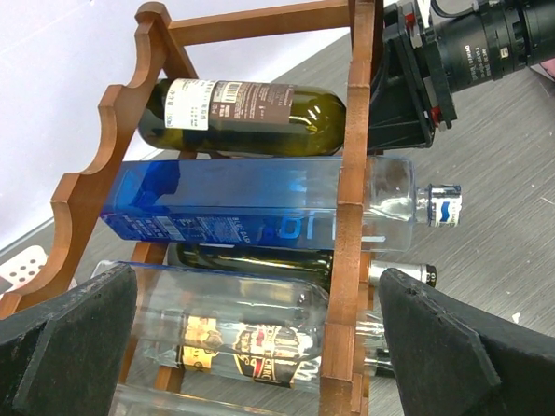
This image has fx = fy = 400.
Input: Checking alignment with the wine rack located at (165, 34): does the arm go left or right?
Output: Left.
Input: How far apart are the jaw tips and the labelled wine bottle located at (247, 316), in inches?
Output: About 7.4 in.
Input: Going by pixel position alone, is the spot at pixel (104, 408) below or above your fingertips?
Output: Below.
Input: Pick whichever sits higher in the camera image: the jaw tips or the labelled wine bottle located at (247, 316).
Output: The jaw tips.
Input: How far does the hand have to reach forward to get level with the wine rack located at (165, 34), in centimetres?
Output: About 32.0 cm.
